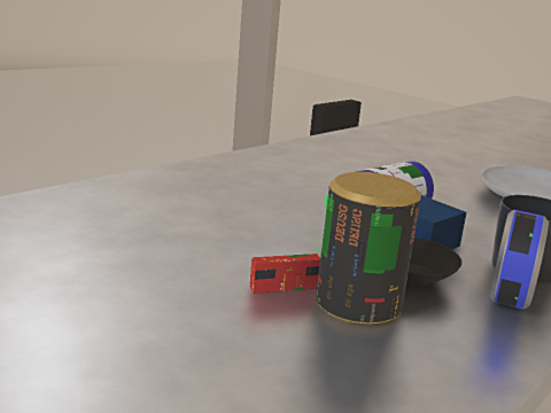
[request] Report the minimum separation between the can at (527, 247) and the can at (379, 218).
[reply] About 8cm.
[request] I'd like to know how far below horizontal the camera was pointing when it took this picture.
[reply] About 20 deg.
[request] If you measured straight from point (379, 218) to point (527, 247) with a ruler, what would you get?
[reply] About 14cm.
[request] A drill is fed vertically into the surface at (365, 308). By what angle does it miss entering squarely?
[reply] About 90 deg.
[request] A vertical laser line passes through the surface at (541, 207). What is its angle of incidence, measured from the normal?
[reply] About 88 deg.
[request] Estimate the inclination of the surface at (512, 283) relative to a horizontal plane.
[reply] About 80 deg.
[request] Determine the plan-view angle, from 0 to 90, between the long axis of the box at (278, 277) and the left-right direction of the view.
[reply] About 17 deg.
